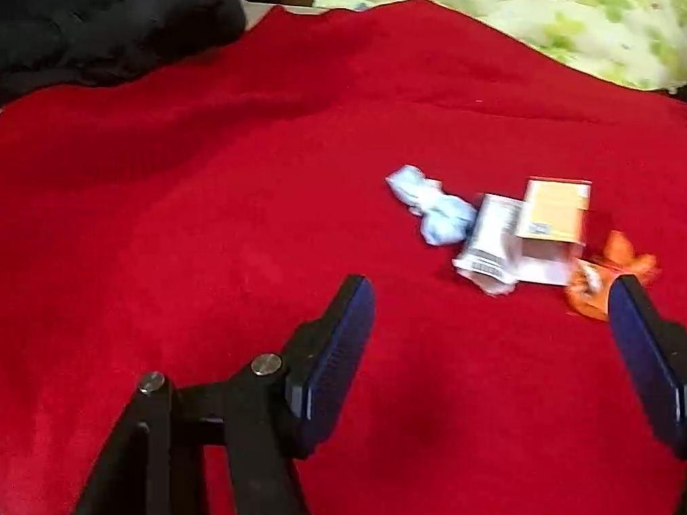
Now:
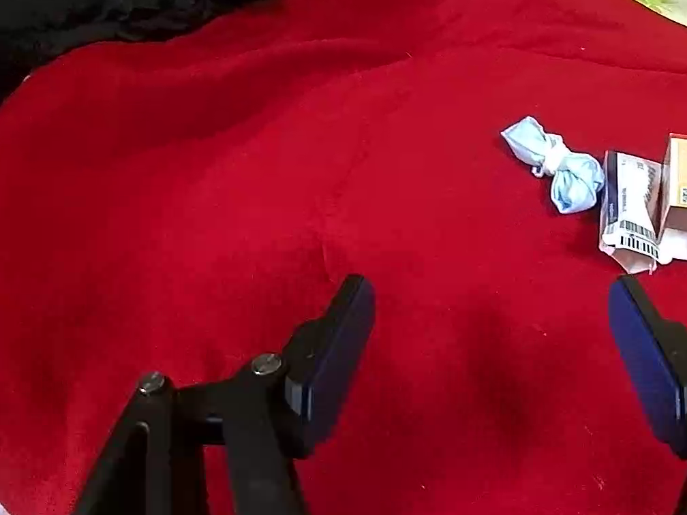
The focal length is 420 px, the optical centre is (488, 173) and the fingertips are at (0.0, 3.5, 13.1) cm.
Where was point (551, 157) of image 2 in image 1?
[425, 199]
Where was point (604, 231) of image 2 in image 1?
[458, 258]
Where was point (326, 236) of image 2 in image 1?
[248, 263]
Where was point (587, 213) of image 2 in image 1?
[458, 245]
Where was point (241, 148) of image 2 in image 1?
[179, 187]
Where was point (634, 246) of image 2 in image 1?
[484, 270]
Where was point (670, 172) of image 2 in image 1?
[524, 209]
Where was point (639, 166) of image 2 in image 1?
[504, 205]
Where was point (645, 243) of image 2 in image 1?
[495, 268]
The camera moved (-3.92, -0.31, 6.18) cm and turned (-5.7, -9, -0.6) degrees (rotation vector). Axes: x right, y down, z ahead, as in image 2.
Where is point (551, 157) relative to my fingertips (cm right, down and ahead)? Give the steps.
Match in image 1: (425, 199)
Lens distortion: small
With the camera's turn undone = (425, 199) rotated by (5.7, 9, 0.6) degrees = (491, 157)
Shift in x = 491 - 551 = -60 px
Pixels from centre = 491 - 488 = 3 px
Depth = (focal length × move right - pixels from centre × move ahead) / shift = (420 × (-3.92) - 3 × 6.18) / (-60) = (-1646.4 - 18.54) / (-60) = -1664.94 / (-60) = 27.7 cm
Right of the camera = (x - centre x) × depth / focal length = (551 - 488) × 27.7 / 420 = 4.2 cm
Down from the camera = (y - centre y) × depth / focal length = (157 - 173) × 27.7 / 420 = -1.1 cm
From the fingertips = (right, down, depth) - fingertips = (4.2, -1.1, 27.7) - (0.0, 3.5, 13.1) = (4.2, -4.6, 14.6) cm
Between the fingers? no
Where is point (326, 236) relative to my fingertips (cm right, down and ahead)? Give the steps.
Match in image 1: (248, 263)
Lens distortion: too large to triangulate
Depth by eye ≈ 23.8 cm
Right of the camera ≈ -9.8 cm
Down from the camera ≈ 3.8 cm
From the fingertips = (right, down, depth) - fingertips = (-9.8, 3.8, 23.8) - (0.0, 3.5, 13.1) = (-9.8, 0.3, 10.7) cm
Between the fingers? no
